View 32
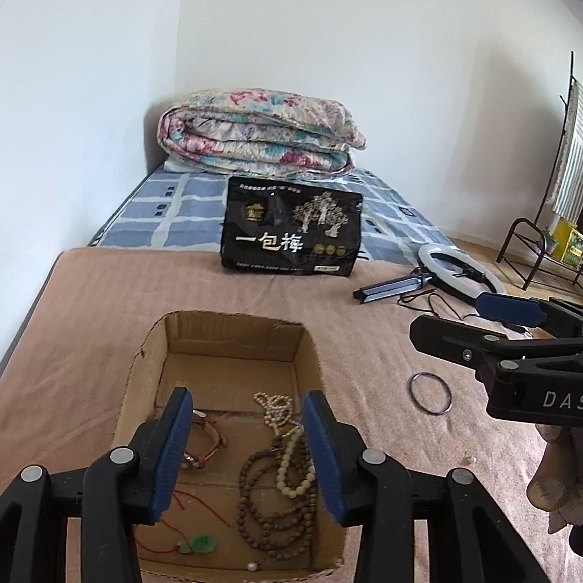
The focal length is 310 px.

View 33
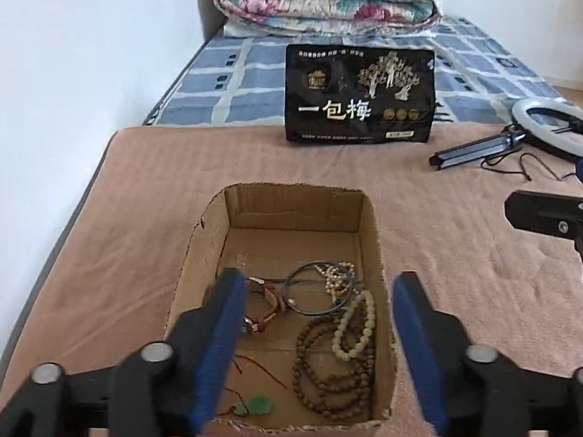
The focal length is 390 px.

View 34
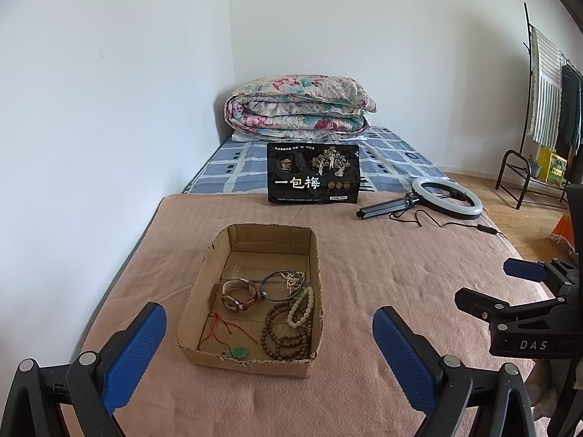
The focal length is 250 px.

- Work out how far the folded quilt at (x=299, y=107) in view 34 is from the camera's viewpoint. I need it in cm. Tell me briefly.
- Around 108.7 centimetres.
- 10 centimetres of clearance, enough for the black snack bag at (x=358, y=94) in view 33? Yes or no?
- No.
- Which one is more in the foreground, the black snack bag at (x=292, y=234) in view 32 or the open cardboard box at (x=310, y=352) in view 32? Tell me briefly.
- The open cardboard box, it seems.
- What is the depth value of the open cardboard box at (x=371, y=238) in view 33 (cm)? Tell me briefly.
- It's roughly 38.0 centimetres from the lens.
